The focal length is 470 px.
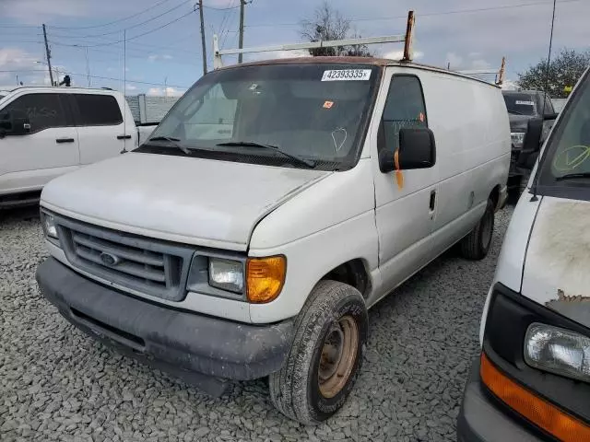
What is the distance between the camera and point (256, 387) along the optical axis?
3.07 meters

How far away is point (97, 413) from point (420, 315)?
2649 mm

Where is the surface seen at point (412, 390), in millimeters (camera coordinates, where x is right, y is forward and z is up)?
(767, 3045, -1110)

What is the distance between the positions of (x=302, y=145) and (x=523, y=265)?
5.37 feet

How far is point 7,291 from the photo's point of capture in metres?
4.45

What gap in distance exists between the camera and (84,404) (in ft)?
9.39

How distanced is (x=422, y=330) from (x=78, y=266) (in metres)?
2.64

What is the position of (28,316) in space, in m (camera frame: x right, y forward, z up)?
(-2.26, 3.96, -0.81)

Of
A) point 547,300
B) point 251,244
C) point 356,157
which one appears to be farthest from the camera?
point 356,157

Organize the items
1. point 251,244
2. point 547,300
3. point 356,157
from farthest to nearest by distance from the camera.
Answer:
point 356,157 > point 251,244 > point 547,300

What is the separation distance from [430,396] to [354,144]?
169 cm

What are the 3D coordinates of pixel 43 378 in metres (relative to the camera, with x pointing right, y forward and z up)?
(-1.68, 3.13, -1.05)

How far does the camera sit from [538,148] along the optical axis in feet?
9.84

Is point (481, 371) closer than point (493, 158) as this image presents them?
Yes

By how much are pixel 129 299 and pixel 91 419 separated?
32.1 inches

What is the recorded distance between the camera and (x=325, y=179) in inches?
102

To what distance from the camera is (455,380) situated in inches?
125

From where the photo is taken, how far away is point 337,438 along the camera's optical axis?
8.66 ft

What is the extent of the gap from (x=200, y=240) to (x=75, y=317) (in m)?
1.10

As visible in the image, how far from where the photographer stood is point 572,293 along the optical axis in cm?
155

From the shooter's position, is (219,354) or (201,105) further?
(201,105)

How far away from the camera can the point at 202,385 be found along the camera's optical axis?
2398 millimetres

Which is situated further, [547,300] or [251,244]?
[251,244]
